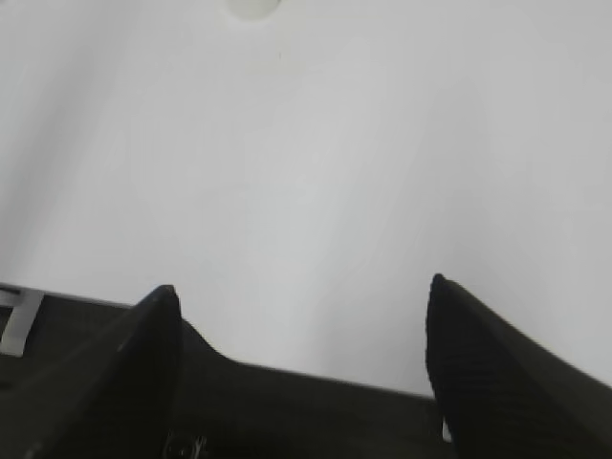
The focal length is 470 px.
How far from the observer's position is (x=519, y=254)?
0.344 m

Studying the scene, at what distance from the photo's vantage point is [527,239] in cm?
34.8

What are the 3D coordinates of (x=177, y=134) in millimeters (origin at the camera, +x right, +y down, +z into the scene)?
(-117, -69, 419)

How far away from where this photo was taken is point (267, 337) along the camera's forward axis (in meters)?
0.337

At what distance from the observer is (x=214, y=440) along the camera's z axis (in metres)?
0.309

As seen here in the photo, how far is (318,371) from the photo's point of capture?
1.061 feet

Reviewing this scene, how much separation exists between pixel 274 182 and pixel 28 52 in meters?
0.303

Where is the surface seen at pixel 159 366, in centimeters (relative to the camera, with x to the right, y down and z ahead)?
(-3.3, 3.4, 10.4)

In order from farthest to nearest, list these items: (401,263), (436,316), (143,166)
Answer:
(143,166) → (401,263) → (436,316)

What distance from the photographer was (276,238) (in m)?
0.368

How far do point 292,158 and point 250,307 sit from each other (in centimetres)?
13.0

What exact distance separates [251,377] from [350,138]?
0.206 m

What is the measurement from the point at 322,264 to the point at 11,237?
259mm

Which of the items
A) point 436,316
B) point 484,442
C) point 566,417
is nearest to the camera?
point 566,417

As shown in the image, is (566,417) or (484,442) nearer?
(566,417)

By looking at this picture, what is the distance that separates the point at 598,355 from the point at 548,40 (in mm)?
272

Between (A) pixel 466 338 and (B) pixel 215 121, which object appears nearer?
(A) pixel 466 338

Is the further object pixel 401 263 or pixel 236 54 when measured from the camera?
pixel 236 54

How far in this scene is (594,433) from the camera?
0.206 feet

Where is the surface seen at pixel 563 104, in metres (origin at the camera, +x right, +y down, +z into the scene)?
(0.212, -0.089, 0.393)

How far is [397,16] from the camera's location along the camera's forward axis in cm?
45.1

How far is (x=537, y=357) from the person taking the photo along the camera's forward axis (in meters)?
0.083

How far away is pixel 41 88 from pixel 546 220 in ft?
1.524
